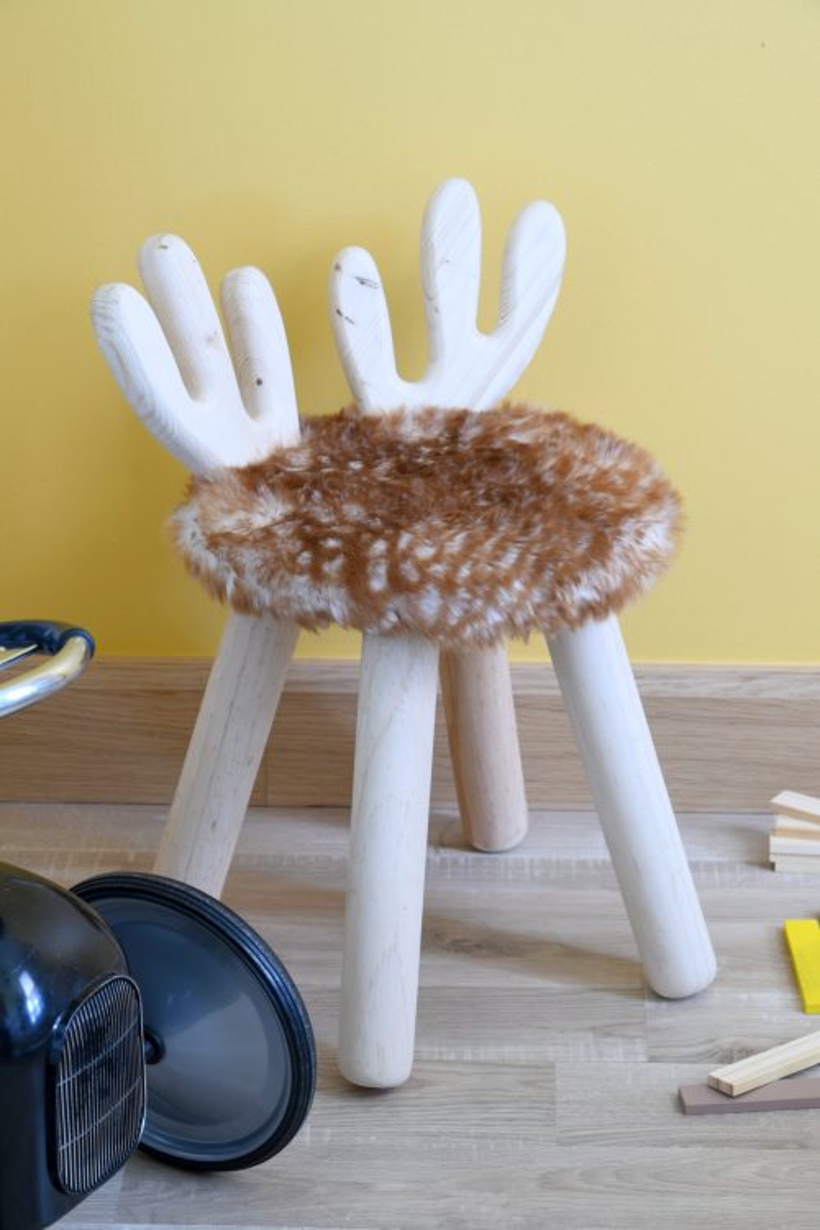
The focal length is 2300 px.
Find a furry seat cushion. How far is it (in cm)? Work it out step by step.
Location: (433, 523)
Edges: (173, 528), (679, 514)
Span in pixels = sqrt((679 - 173)^2 + (528 - 514)^2) = 506 px
Real span ≈ 31.7 cm
Depth = focal length * real span / span in pixels = 2300 * 31.7 / 506 = 144.1 cm
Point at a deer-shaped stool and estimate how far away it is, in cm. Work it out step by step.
Location: (409, 581)
Edges: (337, 259), (665, 994)
Span in pixels = sqrt((665 - 337)^2 + (994 - 259)^2) = 805 px
Real span ≈ 52.0 cm
Depth = focal length * real span / span in pixels = 2300 * 52.0 / 805 = 148.6 cm
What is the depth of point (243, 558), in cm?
142.4
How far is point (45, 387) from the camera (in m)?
1.79
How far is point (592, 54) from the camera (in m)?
1.68
